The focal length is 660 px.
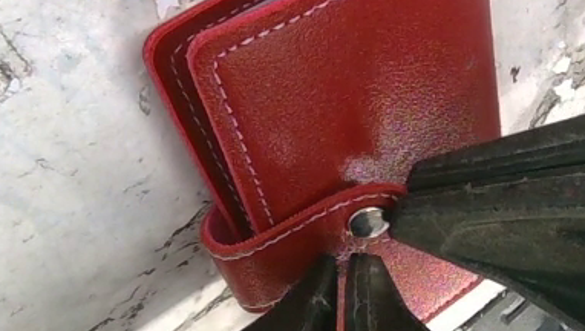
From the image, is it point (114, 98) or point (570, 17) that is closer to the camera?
point (114, 98)

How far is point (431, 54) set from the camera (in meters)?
0.14

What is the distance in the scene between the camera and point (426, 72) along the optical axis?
0.14 meters

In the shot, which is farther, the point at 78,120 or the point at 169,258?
the point at 169,258

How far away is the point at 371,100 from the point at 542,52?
0.09 meters

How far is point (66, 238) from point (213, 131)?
0.04 meters

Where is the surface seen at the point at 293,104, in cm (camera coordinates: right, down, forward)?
(0.0, -1.1, 12.4)

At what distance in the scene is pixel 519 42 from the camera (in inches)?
7.35

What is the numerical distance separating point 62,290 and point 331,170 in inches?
2.25

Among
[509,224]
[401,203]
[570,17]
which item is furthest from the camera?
[570,17]

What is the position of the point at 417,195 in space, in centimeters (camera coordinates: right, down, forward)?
(2.6, 0.6, 13.6)

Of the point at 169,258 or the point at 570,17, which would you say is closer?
the point at 169,258

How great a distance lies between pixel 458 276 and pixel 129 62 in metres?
0.10

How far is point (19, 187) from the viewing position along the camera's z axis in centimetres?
12.1

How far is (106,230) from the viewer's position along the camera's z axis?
0.13m

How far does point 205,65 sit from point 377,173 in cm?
4.9

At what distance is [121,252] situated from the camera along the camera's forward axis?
13.8 cm

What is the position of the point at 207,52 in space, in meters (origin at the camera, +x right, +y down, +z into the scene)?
(-0.013, -0.018, 0.111)

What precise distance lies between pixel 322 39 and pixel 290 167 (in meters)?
0.03

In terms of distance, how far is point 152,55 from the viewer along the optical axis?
0.393ft

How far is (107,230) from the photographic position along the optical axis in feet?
0.44

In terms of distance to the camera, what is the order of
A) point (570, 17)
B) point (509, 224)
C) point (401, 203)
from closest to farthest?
point (509, 224) < point (401, 203) < point (570, 17)

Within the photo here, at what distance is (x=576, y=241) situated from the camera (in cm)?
11.5
